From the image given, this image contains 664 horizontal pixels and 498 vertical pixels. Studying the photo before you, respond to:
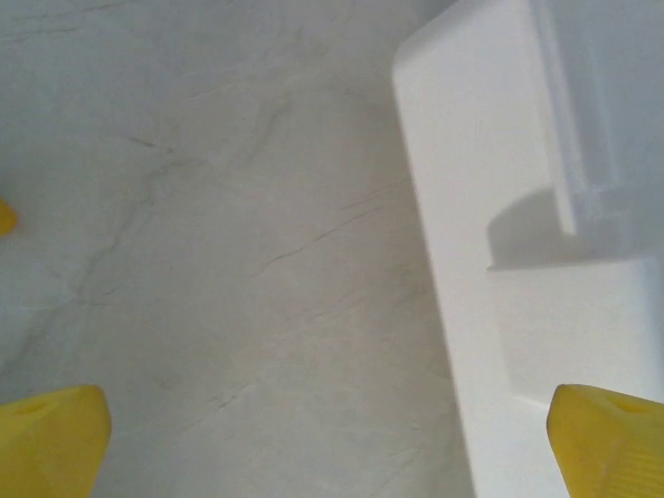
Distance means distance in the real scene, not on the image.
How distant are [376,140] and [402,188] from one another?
28 millimetres

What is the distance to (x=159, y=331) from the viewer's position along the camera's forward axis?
0.583 feet

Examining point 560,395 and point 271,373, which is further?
point 271,373

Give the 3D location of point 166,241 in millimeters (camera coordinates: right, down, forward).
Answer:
(-69, -3, 181)

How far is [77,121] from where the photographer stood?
17.1cm

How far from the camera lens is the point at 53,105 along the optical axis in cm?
16.8

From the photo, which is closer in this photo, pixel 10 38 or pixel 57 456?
pixel 57 456

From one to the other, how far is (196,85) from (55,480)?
0.161 m

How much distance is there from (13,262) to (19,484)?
0.120 m

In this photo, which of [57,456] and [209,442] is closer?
[57,456]

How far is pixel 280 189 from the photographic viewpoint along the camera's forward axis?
0.201m

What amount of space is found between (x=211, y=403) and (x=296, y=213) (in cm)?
9.0

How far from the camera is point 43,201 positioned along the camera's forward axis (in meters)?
0.165

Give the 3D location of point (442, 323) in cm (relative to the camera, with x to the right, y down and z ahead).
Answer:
(5.7, 3.9, 22.9)

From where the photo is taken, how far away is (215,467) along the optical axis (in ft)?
0.600

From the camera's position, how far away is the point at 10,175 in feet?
0.528

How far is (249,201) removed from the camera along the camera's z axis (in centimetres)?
19.6

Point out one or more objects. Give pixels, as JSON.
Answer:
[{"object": "case", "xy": [477, 198]}]
